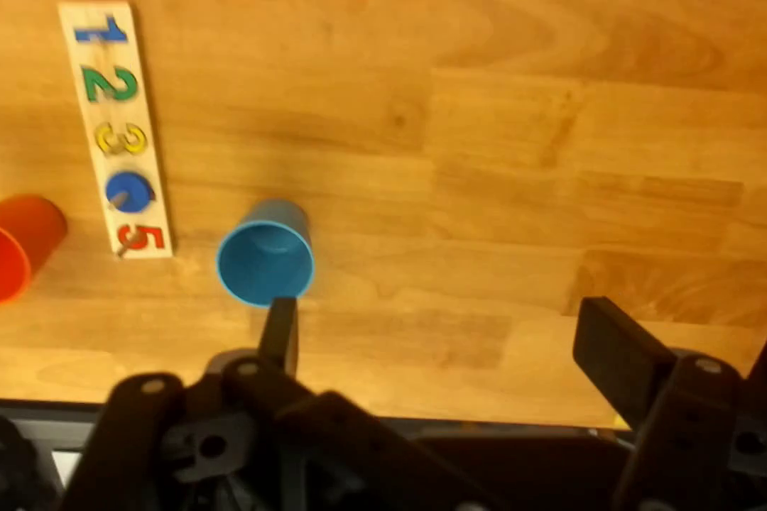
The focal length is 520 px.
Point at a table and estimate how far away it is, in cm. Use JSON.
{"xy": [459, 227], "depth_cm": 48.0}
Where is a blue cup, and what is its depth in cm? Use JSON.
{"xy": [264, 262], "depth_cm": 46.1}
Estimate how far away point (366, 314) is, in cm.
52.2
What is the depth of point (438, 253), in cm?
49.2
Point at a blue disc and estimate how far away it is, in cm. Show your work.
Position in the image: (128, 191)
Edges: (114, 207), (144, 176)
Size in the image = sqrt((144 - 114)^2 + (207 - 176)^2) = 43 px
Actual size ≈ 3.7 cm
Distance = focal length * actual size / size in the image = 520 * 3.7 / 43 = 44.7 cm
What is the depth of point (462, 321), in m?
0.53
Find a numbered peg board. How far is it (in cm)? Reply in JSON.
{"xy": [115, 113], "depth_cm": 42.5}
